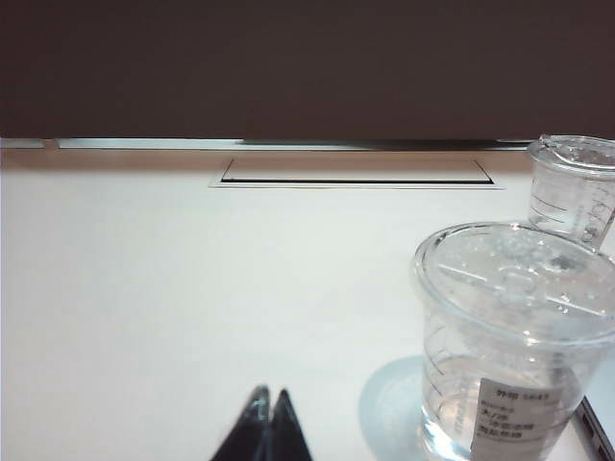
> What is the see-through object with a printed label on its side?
It is a clear plastic cup with a lid.
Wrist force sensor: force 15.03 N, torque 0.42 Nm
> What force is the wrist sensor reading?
The wrist sensor is reading a force of 15.03 N.
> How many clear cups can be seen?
There are two clear cups.
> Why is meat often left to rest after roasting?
Resting helps the meat hold on to its juices when it is cut.
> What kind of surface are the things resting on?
A smooth white tabletop
> How far is the coffee cup seen at (509,355) from me, looking through this camera? Tell me briefly.
It's about 17.1 centimetres away.
